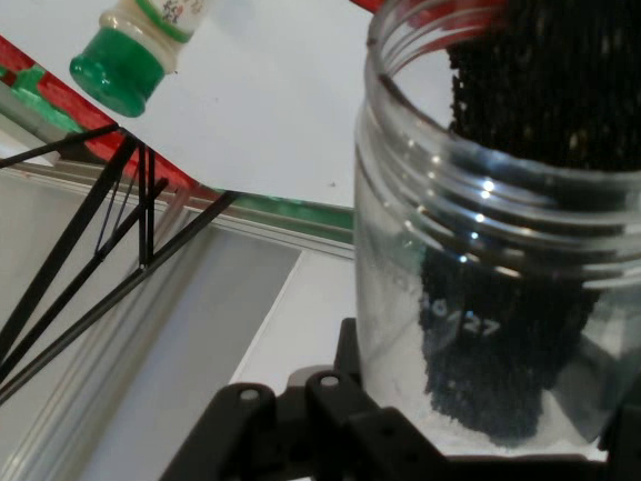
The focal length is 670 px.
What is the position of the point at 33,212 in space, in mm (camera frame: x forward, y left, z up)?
(1678, 705, 69)

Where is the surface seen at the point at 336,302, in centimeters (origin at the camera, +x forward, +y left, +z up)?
(85.3, -2.0, -7.9)

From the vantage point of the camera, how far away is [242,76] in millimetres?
469

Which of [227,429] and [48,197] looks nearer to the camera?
[227,429]

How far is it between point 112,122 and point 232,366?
0.377 metres

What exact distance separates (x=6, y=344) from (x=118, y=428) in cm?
24.3

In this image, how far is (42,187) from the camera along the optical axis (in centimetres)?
167.9

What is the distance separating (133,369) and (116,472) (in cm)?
16.8

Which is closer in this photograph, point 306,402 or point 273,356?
point 306,402

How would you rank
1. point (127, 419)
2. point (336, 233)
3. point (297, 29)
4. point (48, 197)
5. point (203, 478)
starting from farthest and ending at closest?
point (48, 197)
point (127, 419)
point (336, 233)
point (297, 29)
point (203, 478)

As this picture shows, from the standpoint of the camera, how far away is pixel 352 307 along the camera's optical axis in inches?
32.55

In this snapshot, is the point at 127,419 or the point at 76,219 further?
the point at 127,419

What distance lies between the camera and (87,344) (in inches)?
43.04

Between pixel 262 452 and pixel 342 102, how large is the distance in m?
0.327

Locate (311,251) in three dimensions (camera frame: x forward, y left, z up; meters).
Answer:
(0.923, 0.012, -0.015)

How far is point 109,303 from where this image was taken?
823 millimetres

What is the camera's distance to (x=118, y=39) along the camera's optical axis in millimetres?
292

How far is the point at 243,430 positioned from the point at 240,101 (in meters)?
0.423

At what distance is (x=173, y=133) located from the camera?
679 mm

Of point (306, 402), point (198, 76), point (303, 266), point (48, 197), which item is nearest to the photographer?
point (306, 402)

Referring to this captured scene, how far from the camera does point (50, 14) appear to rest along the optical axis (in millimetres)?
549

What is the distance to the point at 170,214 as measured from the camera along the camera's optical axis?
3.672 ft

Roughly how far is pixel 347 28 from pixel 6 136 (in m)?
0.966
